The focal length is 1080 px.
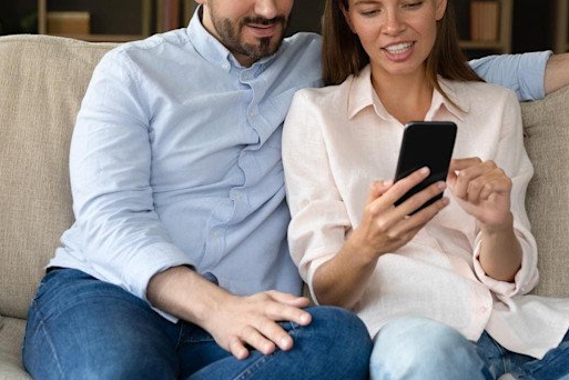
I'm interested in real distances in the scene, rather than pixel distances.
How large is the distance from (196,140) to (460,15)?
396 centimetres

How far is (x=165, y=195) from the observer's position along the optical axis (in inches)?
72.2

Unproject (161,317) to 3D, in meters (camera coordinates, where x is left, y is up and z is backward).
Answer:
(0.19, -0.20, -1.68)

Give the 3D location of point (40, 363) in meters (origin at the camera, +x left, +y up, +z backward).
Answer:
(0.36, -0.25, -1.59)

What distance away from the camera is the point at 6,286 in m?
1.94

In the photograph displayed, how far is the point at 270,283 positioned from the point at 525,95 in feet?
2.10

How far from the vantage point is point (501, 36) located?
5403 mm

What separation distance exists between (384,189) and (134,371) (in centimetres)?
43

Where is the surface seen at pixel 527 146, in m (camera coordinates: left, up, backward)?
(-0.46, 0.08, -2.03)

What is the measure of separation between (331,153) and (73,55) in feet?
2.03

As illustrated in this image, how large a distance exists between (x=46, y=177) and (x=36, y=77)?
0.21m

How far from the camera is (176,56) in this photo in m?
1.91

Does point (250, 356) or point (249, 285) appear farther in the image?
point (249, 285)

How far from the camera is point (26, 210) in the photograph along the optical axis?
1.95 m

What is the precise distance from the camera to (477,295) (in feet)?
5.55

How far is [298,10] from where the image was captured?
554cm

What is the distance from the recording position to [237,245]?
1.81 m

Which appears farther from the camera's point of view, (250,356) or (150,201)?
(150,201)

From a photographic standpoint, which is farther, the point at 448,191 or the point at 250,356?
the point at 448,191

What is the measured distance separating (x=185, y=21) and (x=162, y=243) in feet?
12.6

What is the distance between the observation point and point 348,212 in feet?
5.71
